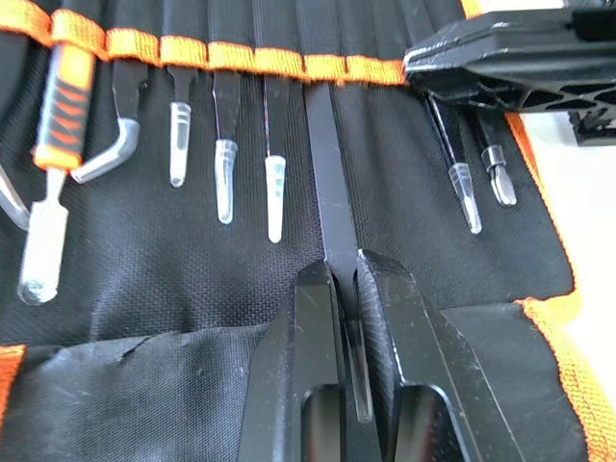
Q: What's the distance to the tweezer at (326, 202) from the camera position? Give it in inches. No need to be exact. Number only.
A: 4
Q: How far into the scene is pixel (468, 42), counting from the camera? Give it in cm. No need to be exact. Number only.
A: 12
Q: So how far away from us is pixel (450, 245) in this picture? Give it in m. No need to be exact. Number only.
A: 0.12
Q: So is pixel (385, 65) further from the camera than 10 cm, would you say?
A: Yes
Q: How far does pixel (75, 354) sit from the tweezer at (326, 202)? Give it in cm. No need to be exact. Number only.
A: 7
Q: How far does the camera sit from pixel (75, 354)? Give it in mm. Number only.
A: 84
